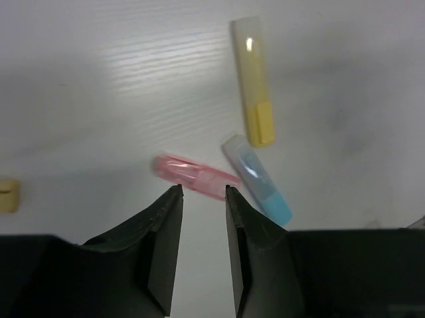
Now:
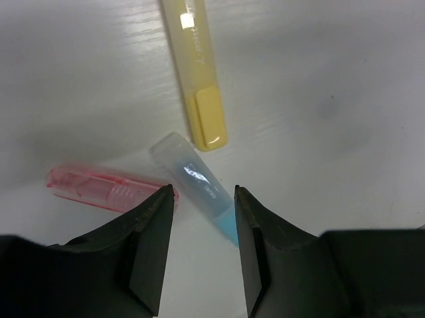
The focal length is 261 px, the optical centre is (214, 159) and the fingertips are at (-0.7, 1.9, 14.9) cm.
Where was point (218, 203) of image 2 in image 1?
[266, 189]
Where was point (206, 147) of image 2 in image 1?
[260, 144]
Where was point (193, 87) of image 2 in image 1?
[254, 101]
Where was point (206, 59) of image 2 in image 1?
[263, 82]
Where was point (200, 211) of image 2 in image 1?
[253, 194]
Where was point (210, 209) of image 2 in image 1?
[260, 193]
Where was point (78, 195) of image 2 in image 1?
[174, 178]
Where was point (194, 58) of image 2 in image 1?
[256, 81]
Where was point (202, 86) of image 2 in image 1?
[260, 100]
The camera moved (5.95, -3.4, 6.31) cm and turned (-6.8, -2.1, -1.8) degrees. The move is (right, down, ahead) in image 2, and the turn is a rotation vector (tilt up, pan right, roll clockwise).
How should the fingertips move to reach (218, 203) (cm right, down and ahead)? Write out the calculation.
Match in image 1: (266, 189)
Lens distortion: small
Without the rotation = (266, 189) rotated by (6.8, 2.1, 1.8) degrees = (275, 160)
Parallax in x = 275 − 218 = 57 px
Pixels from centre = 275 − 214 = 61 px
Depth = (focal length × move right − pixels from centre × move ahead) / parallax = (261 × 5.95 − 61 × 6.31) / 57 = (1552.95 − 384.91) / 57 = 1168.04 / 57 = 20.5 cm
Right of the camera = (x − centre x) × depth / focal length = (218 − 214) × 20.5 / 261 = 0.3 cm
Down from the camera = (y − centre y) × depth / focal length = (203 − 159) × 20.5 / 261 = 3.5 cm
From the fingertips = (right, down, depth) − fingertips = (0.3, 3.5, 20.5) − (-0.7, 1.9, 14.9) = (1.0, 1.6, 5.6) cm
Would the fingertips close on that exact spot? no
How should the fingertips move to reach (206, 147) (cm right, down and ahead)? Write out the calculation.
Match in image 1: (260, 144)
Lens distortion: small
Without the rotation = (260, 144) rotated by (6.8, 2.1, 1.8) degrees = (272, 114)
Parallax in x = 272 − 206 = 66 px
Pixels from centre = 272 − 214 = 58 px
Depth = (focal length × move right − pixels from centre × move ahead) / parallax = (261 × 5.95 − 58 × 6.31) / 66 = (1552.95 − 365.98) / 66 = 1186.97 / 66 = 18.0 cm
Right of the camera = (x − centre x) × depth / focal length = (206 − 214) × 18.0 / 261 = -0.6 cm
Down from the camera = (y − centre y) × depth / focal length = (147 − 159) × 18.0 / 261 = -0.8 cm
From the fingertips = (right, down, depth) − fingertips = (-0.6, -0.8, 18.0) − (-0.7, 1.9, 14.9) = (0.1, -2.7, 3.1) cm
Would the fingertips close on that exact spot? no
